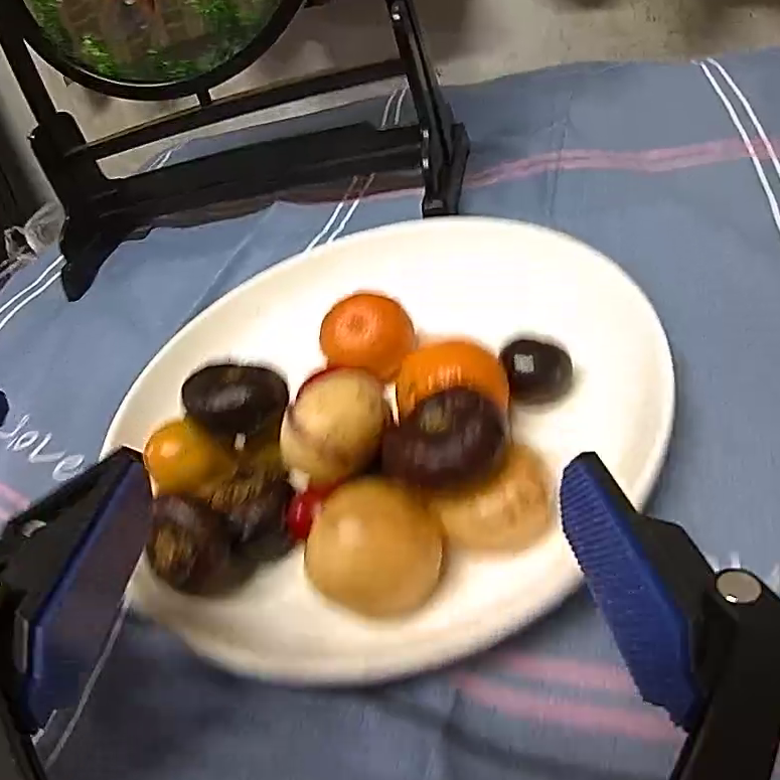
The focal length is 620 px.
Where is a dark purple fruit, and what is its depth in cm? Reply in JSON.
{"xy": [455, 434], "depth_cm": 18.9}
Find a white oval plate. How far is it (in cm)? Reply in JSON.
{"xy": [488, 280], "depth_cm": 31.4}
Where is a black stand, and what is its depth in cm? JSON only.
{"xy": [108, 211], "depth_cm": 55.0}
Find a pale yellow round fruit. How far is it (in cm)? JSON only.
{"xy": [370, 543], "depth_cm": 17.8}
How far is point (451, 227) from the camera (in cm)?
33.7
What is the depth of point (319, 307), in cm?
35.4
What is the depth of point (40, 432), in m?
0.35
